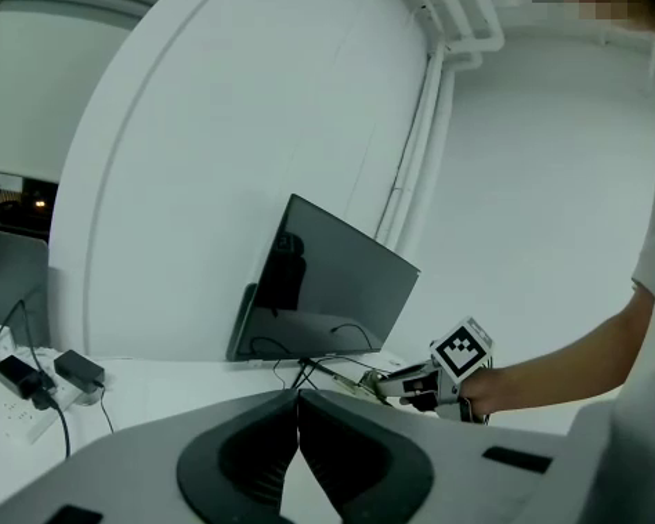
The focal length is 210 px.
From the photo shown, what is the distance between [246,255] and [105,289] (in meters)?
0.381

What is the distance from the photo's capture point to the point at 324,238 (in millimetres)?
438

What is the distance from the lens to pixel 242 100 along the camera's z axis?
458mm

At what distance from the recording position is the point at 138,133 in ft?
1.040

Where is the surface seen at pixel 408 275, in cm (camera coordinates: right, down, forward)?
(28.7, 4.5, 72.9)

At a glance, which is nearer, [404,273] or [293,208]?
[293,208]

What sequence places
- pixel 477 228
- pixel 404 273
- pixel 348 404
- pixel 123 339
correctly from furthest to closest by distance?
pixel 477 228 → pixel 404 273 → pixel 123 339 → pixel 348 404

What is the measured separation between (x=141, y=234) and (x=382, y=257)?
61.8 centimetres

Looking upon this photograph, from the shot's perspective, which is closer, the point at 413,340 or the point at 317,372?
the point at 317,372

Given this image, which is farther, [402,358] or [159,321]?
[402,358]

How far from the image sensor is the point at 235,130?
469 millimetres

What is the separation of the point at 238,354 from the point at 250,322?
8.3cm

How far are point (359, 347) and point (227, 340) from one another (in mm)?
451

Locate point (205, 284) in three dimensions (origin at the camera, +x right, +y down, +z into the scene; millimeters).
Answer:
(-327, 54, 498)

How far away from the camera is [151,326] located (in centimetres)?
41.0

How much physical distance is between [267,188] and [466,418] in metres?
0.668

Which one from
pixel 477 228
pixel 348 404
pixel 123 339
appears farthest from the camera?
pixel 477 228

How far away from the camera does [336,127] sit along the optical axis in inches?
27.19

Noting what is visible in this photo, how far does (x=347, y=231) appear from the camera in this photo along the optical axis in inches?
18.66

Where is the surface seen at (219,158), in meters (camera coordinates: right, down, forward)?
(-0.261, -0.268, 0.458)

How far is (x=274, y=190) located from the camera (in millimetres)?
586

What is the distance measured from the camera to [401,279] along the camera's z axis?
2.323 feet

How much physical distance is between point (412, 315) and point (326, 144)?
946 mm
